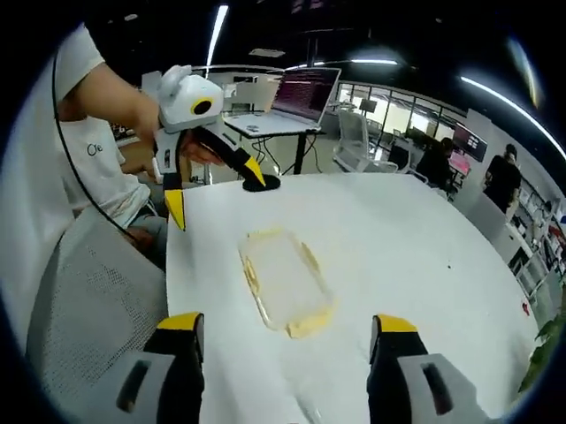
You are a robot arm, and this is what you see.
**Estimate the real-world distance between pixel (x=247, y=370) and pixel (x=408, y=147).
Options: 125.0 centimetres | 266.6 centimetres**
266.6 centimetres

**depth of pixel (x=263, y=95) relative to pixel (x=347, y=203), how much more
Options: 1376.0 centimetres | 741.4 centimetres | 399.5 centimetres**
399.5 centimetres

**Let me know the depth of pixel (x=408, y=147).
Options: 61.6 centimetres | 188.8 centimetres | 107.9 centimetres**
188.8 centimetres

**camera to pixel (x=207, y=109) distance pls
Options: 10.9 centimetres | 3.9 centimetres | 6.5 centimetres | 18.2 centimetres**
18.2 centimetres

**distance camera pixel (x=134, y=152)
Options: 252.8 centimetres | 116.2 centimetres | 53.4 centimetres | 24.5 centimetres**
116.2 centimetres

